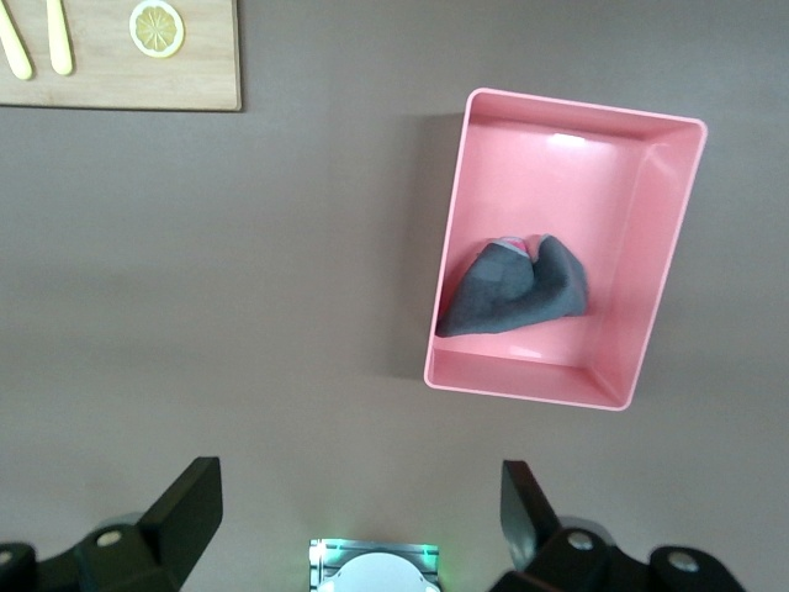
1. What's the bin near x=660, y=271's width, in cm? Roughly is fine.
25 cm
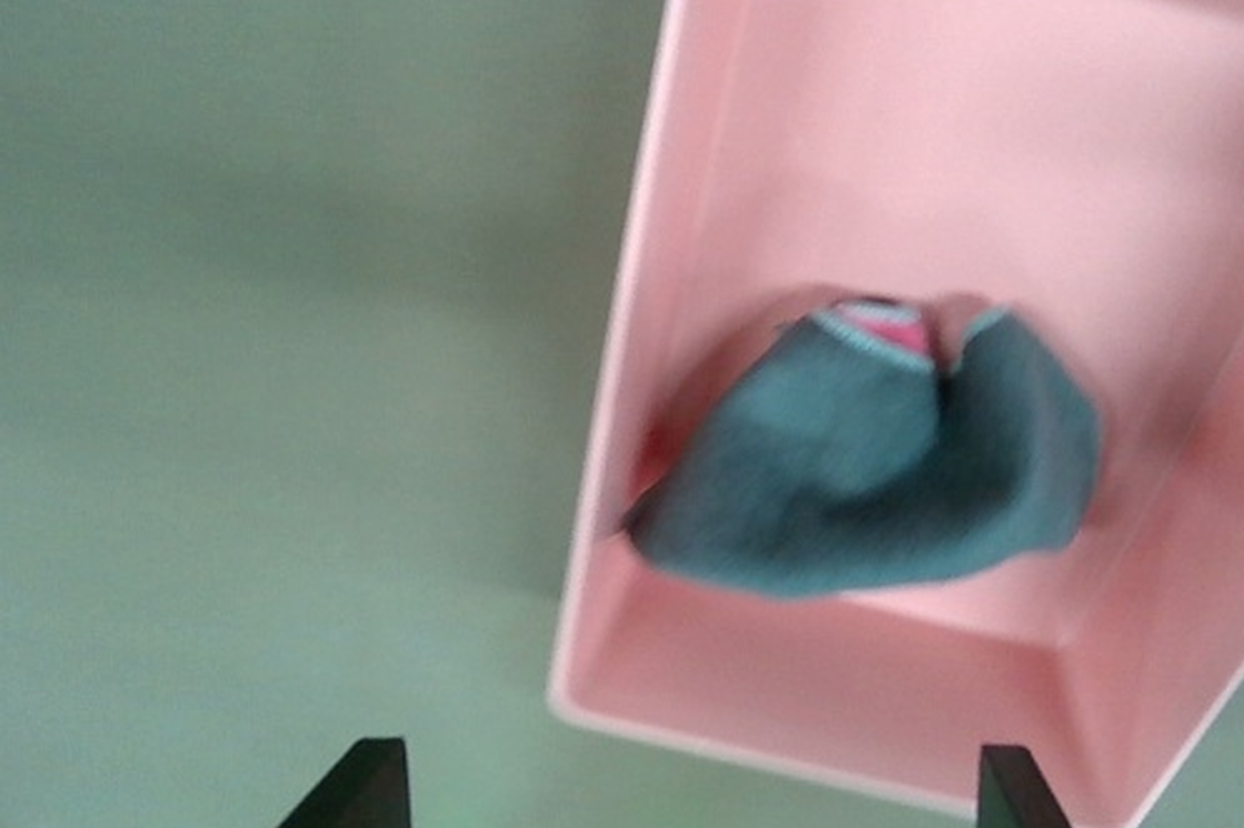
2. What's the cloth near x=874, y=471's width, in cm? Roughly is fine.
11 cm
